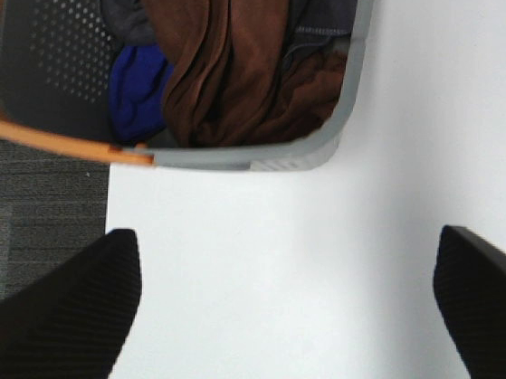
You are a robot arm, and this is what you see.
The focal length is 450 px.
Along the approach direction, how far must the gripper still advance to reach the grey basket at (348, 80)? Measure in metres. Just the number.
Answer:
0.175
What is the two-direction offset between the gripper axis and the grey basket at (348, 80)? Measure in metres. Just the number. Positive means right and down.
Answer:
0.041, -0.009
